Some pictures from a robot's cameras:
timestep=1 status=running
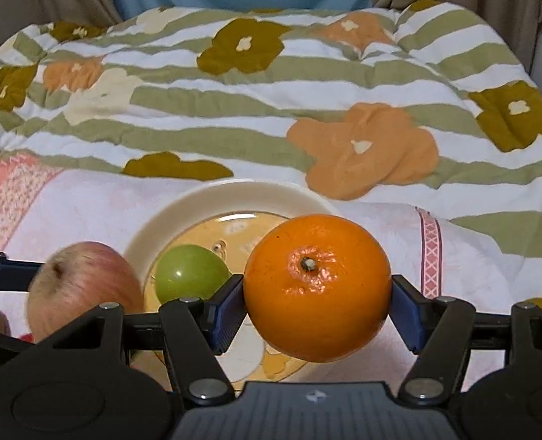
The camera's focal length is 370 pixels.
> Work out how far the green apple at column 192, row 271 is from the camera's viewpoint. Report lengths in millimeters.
248
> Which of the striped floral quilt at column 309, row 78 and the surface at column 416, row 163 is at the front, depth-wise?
surface at column 416, row 163
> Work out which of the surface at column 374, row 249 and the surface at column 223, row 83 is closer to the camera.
surface at column 374, row 249
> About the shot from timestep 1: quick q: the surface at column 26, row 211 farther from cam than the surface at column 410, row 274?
yes
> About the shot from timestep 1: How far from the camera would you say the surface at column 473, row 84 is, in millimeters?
734
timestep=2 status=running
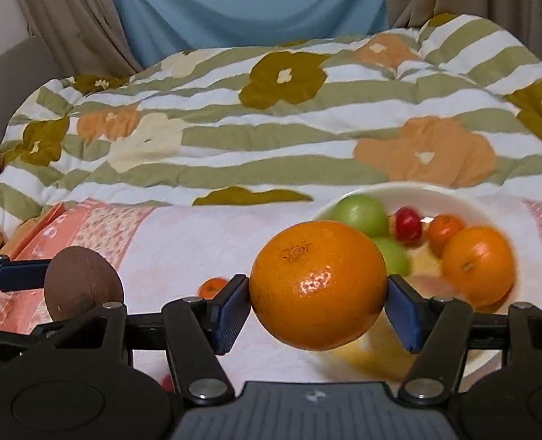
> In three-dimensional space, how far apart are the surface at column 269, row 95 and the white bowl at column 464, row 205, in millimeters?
722
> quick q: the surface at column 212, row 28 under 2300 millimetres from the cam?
yes
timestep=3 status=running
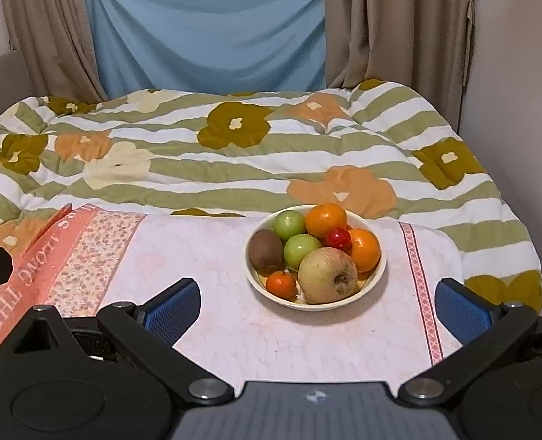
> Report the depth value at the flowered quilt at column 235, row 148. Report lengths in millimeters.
1108
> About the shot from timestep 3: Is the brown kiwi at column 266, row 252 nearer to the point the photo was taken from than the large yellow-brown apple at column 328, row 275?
no
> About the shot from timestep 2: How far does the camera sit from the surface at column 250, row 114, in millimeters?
898
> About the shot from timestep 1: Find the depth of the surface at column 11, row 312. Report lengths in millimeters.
301
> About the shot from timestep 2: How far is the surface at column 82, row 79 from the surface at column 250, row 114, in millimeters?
923
